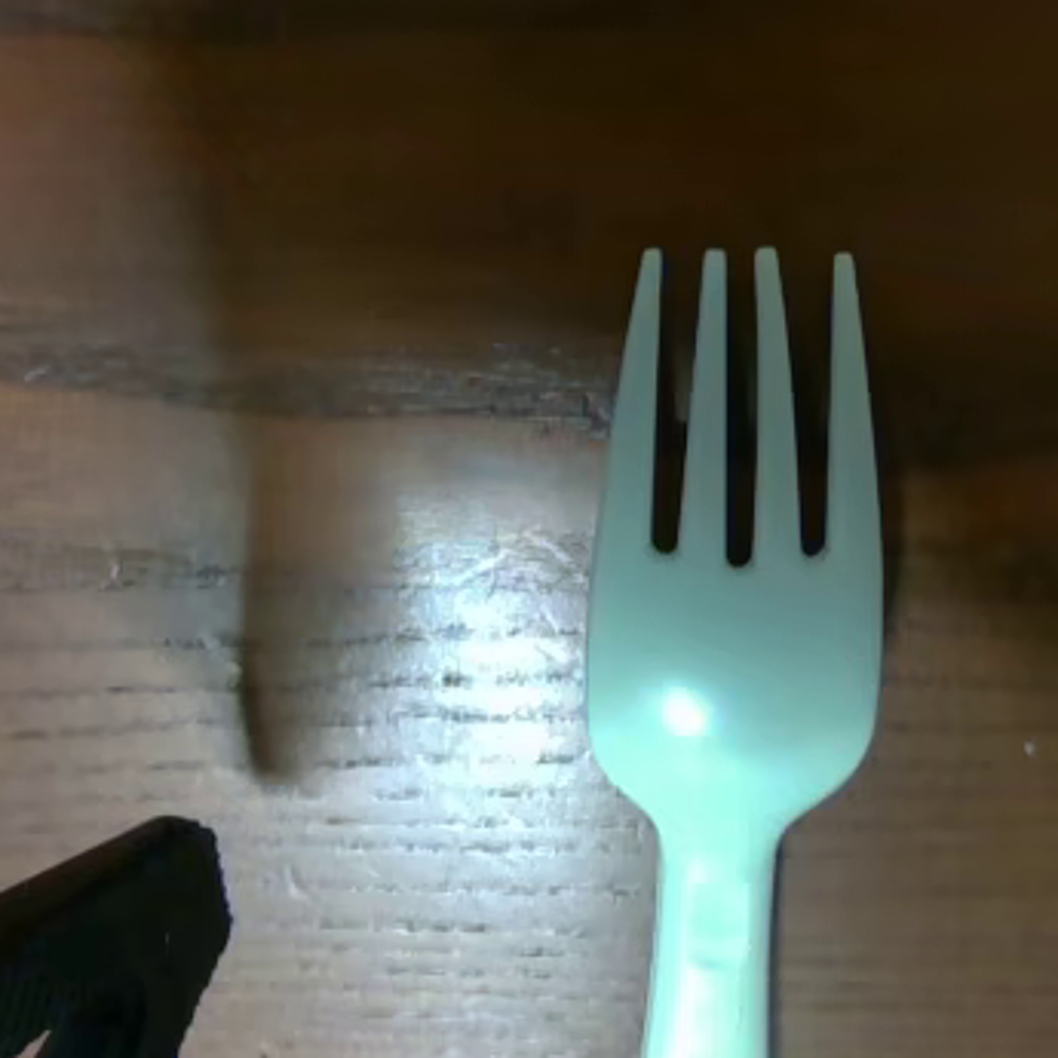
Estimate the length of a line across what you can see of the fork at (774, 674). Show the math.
Actual size ≈ 2.6 cm
Edges: (587, 674), (878, 674)
Size in pixels = 878 − 587 = 291 px
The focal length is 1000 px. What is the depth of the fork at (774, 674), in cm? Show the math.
Depth = focal length × actual size / size in pixels = 1000 × 2.6 / 291 = 8.9 cm
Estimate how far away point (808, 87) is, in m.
0.08
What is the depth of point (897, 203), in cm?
8.0
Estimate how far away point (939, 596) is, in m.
0.10
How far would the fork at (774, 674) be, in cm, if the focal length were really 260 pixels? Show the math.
Depth = focal length × actual size / size in pixels = 260 × 2.6 / 291 = 2.3 cm
